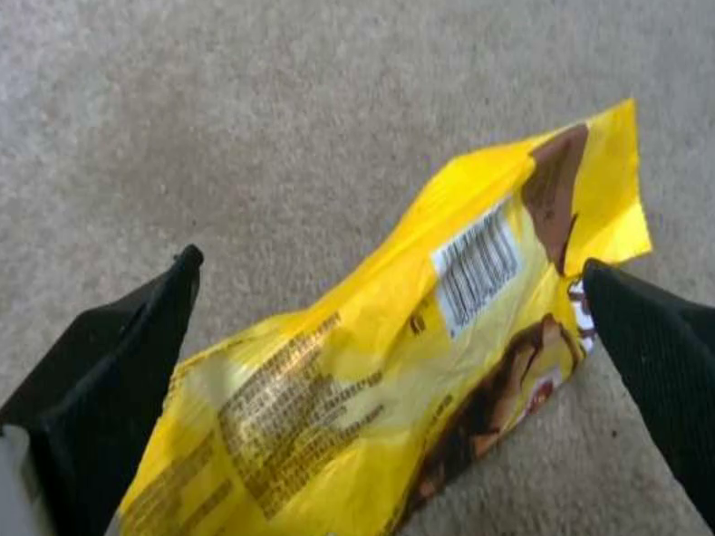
Q1. Estimate the distance from the camera to the spot at (95, 124). Use inches. Leave out the unit.
A1. 8.6

Q2. please estimate depth for the spot at (169, 363)
Use inches. Leave out the unit.
A2. 4.1

Q3. What distance separates the spot at (46, 157) from the camera in inches? Leave out the unit.
A3. 8.2

Q4. Which of the spot at (700, 321) and the spot at (260, 290) is at the greater distance from the camera?
A4. spot at (260, 290)

